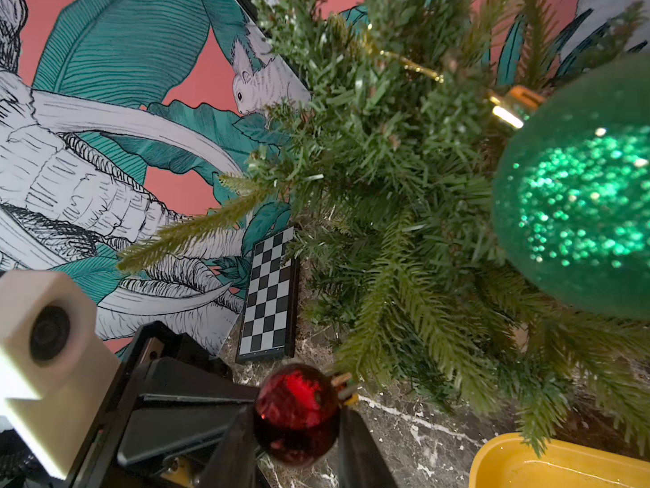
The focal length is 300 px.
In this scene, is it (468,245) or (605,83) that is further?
(468,245)

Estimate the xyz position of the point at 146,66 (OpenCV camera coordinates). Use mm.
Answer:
(-336, -308, 534)

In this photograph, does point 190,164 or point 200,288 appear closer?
point 190,164

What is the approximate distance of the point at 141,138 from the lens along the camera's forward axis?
0.549 meters

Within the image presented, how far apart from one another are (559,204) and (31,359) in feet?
0.489

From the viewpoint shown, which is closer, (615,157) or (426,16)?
(615,157)

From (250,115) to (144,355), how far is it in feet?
2.120

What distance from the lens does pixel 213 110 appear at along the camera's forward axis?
634 millimetres

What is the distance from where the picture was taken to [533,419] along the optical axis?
0.192 m

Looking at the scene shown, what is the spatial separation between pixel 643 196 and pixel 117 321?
0.734m

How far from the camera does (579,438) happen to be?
307mm

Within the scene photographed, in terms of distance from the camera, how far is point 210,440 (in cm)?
12.0

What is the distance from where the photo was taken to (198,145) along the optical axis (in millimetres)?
626

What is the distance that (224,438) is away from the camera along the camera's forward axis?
0.074 metres

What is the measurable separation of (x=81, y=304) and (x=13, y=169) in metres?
0.548

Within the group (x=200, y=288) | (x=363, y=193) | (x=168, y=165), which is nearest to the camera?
(x=363, y=193)

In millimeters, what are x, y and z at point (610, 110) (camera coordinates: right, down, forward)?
(57, -25, 68)

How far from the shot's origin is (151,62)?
0.540 meters

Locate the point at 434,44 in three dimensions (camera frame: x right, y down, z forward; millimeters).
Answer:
(42, -73, 127)

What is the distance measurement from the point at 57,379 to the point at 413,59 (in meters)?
0.169

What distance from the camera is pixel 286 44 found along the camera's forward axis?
146 millimetres

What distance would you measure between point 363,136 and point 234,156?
0.619 m

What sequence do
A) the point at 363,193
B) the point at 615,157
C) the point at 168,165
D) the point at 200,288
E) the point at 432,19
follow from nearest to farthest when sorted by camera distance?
the point at 615,157 → the point at 432,19 → the point at 363,193 → the point at 168,165 → the point at 200,288
